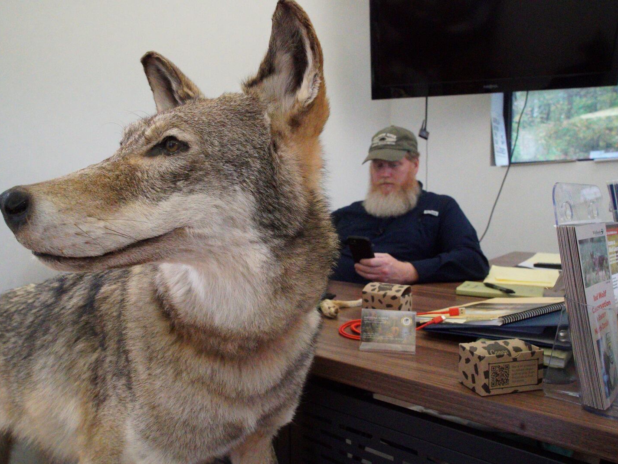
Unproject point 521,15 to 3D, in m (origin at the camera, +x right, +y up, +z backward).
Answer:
(1.38, 1.41, -2.55)

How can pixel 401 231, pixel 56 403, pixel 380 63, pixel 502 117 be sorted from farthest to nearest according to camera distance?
pixel 502 117
pixel 380 63
pixel 401 231
pixel 56 403

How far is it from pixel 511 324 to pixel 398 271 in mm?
932

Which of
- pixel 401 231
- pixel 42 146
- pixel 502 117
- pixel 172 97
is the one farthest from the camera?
pixel 502 117

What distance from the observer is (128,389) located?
2.50 ft

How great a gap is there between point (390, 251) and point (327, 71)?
1426 mm

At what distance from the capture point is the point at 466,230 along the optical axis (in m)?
2.14

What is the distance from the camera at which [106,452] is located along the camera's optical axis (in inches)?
29.6

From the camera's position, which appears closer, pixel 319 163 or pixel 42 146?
pixel 319 163

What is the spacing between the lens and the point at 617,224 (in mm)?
811

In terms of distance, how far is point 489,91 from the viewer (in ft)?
8.93

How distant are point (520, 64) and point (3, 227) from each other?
2969 millimetres

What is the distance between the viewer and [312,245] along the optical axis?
0.85 m

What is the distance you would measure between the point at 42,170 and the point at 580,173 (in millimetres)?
3417

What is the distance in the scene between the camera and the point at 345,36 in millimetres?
2983

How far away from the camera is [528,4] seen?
2.52m

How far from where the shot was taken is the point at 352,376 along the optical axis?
0.88m

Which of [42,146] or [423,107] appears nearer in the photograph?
[42,146]

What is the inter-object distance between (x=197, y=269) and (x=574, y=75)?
288 centimetres

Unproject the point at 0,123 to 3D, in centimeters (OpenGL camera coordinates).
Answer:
(-93, 33, -118)

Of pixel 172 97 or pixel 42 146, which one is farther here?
pixel 42 146

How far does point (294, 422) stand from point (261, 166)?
27.3 inches

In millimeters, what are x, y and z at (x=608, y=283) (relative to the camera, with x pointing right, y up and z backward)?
(541, -93, -711)
